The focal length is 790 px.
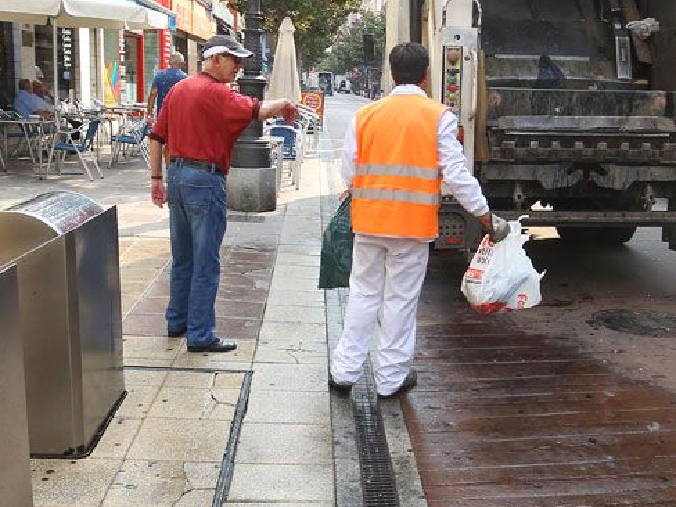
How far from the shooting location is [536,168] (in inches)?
215

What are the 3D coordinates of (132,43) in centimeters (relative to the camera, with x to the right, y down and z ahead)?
(-594, -624, 2378)

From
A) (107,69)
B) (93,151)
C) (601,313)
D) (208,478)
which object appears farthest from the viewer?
(107,69)

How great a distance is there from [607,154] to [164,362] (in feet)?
10.5

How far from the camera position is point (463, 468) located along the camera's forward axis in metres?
3.55

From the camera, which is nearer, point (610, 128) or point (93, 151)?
point (610, 128)

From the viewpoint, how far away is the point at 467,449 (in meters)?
3.72

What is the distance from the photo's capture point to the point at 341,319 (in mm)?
5381

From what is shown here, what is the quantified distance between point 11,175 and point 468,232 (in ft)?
24.9

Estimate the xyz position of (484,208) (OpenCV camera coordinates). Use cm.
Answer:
(74, -23, 385)

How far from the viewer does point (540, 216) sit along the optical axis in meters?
5.41

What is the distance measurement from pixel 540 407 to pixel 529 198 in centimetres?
200

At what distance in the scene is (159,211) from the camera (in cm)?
891

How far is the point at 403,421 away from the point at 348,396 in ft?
1.07

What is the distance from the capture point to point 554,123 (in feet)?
18.4

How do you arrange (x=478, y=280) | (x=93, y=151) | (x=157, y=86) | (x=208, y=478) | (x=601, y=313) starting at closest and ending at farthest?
(x=208, y=478) → (x=478, y=280) → (x=601, y=313) → (x=157, y=86) → (x=93, y=151)

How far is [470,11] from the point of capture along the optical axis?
529 cm

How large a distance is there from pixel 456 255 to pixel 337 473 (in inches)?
175

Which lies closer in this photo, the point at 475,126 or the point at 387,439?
the point at 387,439

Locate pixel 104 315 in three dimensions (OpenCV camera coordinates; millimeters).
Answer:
(-981, 250, 3635)

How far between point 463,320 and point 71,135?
26.4ft

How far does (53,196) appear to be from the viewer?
11.7 feet

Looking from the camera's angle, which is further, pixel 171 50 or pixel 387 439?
pixel 171 50
